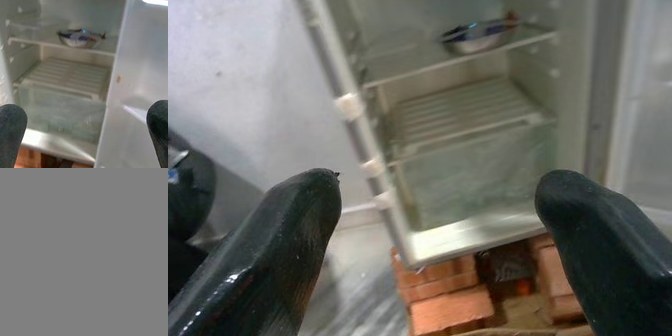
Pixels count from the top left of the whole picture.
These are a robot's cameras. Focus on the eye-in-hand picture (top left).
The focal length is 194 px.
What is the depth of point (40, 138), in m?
0.80
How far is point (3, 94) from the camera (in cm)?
67.5
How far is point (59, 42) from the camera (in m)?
0.59
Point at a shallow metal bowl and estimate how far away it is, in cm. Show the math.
Pixel: (80, 37)
Edge pixels: (59, 38), (105, 38)
Size in pixels = 105 - 59 = 46 px
Physical size: about 13.8 cm
Distance = focal length * physical size / size in pixels = 194 * 13.8 / 46 = 58.2 cm
